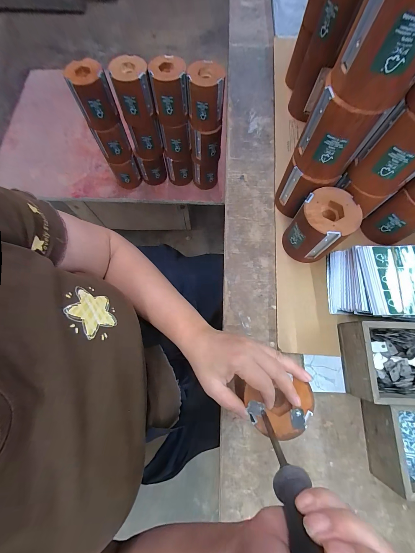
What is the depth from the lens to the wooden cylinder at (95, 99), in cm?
50.3
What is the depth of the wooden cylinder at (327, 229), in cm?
36.8
